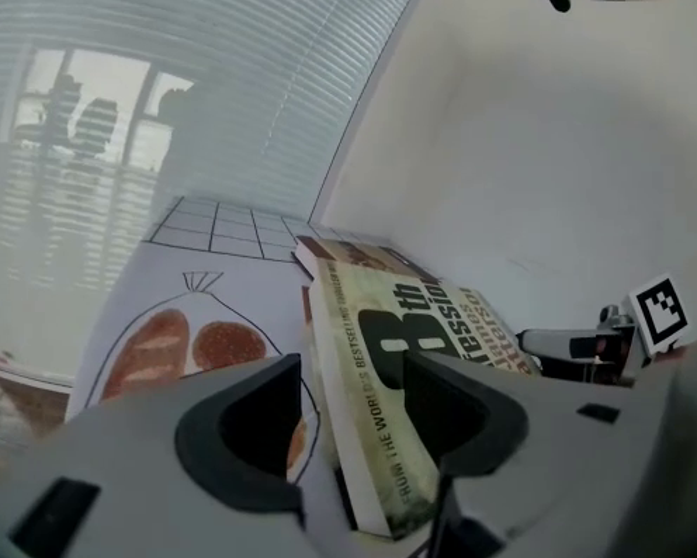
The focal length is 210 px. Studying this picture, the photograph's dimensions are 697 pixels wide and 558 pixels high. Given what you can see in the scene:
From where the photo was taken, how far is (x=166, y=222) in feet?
0.74

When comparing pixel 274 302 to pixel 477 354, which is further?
pixel 274 302

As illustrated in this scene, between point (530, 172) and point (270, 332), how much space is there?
58.9 cm

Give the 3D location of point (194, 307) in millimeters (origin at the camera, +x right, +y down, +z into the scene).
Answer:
(-123, 25, 149)

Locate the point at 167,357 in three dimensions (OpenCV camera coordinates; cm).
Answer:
(-11.2, 5.2, 10.8)

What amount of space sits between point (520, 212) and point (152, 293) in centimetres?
62.3

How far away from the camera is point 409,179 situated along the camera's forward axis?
58.6 centimetres

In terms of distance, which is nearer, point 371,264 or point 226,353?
point 226,353

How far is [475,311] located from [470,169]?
1.502 feet

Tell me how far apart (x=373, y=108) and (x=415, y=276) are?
1.350ft

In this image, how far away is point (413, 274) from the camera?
351 mm

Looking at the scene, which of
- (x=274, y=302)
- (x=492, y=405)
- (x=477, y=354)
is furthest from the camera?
(x=274, y=302)

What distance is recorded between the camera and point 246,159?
1.226 ft

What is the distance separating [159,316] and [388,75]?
0.63m

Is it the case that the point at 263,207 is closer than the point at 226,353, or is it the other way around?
the point at 226,353

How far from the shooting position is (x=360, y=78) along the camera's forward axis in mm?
373

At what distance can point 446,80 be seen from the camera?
0.44 metres

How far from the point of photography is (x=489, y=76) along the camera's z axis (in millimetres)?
386

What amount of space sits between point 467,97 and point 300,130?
0.52m

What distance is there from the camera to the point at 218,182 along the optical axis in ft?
1.21

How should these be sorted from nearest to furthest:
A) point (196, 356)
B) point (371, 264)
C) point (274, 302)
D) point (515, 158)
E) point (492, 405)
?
point (492, 405)
point (196, 356)
point (274, 302)
point (371, 264)
point (515, 158)

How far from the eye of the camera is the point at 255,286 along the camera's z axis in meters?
0.21

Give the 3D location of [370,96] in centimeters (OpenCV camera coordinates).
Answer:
(5.2, -43.0, 39.2)
